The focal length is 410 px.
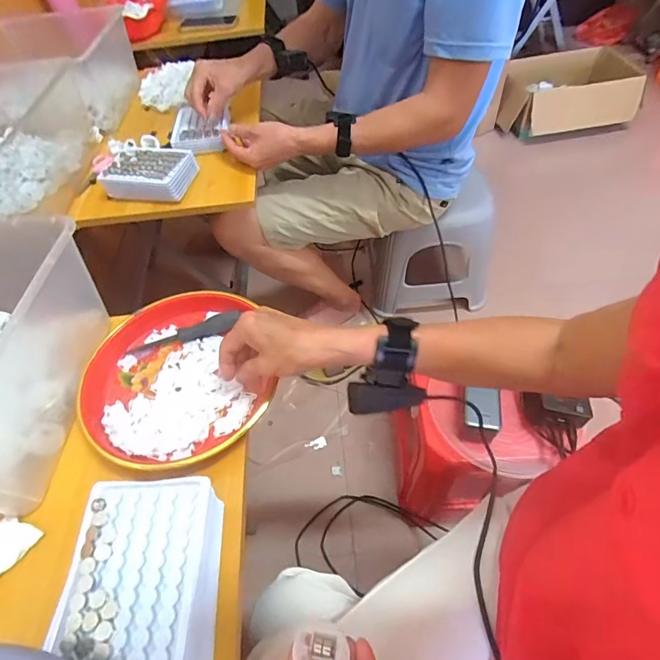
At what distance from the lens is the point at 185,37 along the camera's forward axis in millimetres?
1125

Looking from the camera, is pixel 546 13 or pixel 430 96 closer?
pixel 430 96

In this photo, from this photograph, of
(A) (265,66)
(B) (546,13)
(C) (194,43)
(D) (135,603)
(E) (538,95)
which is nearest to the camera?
(D) (135,603)

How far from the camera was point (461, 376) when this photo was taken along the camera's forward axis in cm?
37.2

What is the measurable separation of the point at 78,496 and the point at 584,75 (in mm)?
2279

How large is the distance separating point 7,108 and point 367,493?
1.014m

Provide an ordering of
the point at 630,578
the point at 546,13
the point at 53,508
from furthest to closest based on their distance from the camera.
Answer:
the point at 546,13 > the point at 53,508 > the point at 630,578

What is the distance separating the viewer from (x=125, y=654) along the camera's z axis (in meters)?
0.272

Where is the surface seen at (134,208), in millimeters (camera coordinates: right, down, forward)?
(-331, -206, 696)

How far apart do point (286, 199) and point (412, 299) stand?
47.9 cm

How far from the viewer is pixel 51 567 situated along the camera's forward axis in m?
0.381

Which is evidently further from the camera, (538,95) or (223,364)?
(538,95)

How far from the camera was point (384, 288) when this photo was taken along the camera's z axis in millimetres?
1079

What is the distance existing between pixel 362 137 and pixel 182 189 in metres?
0.302

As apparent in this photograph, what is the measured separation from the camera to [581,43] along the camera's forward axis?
2.178 meters

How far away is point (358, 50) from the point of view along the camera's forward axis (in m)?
0.707

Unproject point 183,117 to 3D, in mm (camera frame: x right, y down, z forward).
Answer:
(-279, -404, 783)

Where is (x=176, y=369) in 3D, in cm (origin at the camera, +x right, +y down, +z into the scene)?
(-17.8, 4.6, 47.5)

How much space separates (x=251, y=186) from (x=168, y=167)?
0.135 meters

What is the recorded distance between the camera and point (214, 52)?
115.4 centimetres

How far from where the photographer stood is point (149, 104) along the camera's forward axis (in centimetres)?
86.8

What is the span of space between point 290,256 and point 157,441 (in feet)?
1.689
